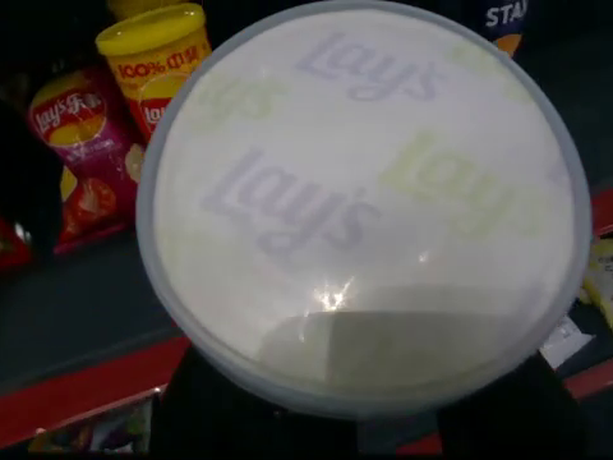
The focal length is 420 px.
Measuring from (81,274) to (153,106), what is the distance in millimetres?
228

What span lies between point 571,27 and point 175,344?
67.9 centimetres

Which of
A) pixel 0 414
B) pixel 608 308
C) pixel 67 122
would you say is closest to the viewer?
pixel 0 414

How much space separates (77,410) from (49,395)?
0.024 meters

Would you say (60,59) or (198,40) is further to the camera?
(60,59)

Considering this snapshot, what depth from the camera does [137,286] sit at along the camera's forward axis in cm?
38.4

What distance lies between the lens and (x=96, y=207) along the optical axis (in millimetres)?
425

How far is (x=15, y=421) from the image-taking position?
326mm

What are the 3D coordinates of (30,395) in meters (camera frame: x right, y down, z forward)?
(-0.216, 0.129, 0.324)

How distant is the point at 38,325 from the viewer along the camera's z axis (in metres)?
0.370

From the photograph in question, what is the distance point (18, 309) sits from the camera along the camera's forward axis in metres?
0.392

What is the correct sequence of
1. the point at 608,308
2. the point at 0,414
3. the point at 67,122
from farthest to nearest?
1. the point at 608,308
2. the point at 67,122
3. the point at 0,414

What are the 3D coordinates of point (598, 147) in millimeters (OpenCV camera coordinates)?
(283, -80, 397)

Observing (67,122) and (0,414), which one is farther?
(67,122)

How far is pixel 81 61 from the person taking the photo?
0.439 metres

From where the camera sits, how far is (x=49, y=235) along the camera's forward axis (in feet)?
1.553

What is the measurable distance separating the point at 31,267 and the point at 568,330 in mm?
780

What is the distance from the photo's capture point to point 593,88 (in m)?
0.490

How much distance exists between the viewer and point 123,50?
244 mm

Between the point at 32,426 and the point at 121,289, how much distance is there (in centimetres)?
12.5

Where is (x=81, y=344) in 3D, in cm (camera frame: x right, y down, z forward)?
(-18.5, 9.4, 34.1)

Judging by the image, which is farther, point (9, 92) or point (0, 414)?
point (9, 92)

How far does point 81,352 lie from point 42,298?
10.1cm
